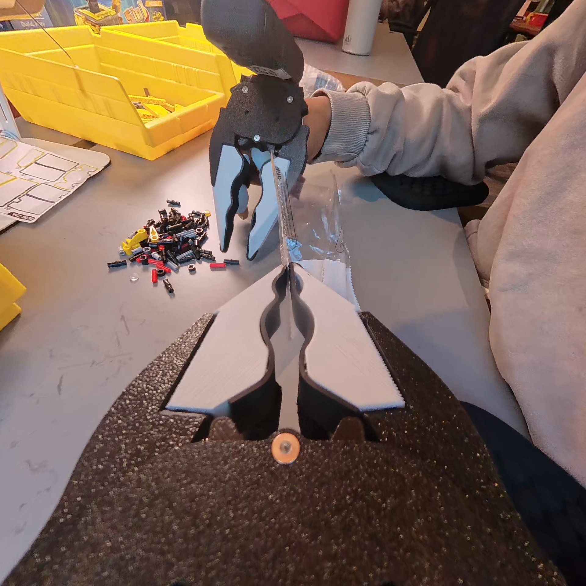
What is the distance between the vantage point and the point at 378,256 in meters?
0.298

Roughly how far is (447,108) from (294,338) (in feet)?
1.178

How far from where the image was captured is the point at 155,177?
1.173ft

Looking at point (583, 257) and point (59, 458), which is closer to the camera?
point (59, 458)

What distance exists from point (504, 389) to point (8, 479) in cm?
35.5

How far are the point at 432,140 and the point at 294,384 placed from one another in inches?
14.30

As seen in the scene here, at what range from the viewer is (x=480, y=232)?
0.998ft

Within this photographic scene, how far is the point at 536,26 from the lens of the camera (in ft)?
9.866

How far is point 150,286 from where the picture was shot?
24.0cm

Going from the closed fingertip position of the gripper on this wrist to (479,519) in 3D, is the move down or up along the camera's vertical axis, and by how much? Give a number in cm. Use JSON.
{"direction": "down", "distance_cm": 5.4}

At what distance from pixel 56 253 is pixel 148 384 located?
0.283 metres

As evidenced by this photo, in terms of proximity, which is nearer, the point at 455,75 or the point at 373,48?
the point at 455,75

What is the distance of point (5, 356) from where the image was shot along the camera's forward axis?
7.39 inches

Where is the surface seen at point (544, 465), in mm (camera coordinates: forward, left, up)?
(159, -163, -112)

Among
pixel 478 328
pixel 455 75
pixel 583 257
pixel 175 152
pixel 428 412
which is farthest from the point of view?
pixel 175 152

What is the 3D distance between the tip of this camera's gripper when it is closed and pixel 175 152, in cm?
38.9

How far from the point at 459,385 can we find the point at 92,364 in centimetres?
29.7

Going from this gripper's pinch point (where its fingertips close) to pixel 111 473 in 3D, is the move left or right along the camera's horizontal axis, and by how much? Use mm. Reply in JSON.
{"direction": "left", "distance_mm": 38}

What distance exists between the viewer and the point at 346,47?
76.7 centimetres

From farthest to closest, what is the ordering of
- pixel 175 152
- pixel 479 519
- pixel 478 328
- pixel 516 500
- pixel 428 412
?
1. pixel 175 152
2. pixel 478 328
3. pixel 516 500
4. pixel 428 412
5. pixel 479 519

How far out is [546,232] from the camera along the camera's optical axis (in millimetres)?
214

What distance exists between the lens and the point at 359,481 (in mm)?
47

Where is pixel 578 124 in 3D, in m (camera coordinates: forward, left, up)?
(0.204, -0.236, 0.139)

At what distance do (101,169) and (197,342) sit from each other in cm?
41.4

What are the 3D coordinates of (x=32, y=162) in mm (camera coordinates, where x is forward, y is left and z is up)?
(323, 343, 171)

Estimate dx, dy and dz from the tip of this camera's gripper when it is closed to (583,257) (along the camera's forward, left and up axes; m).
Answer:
(0.035, -0.222, 0.013)
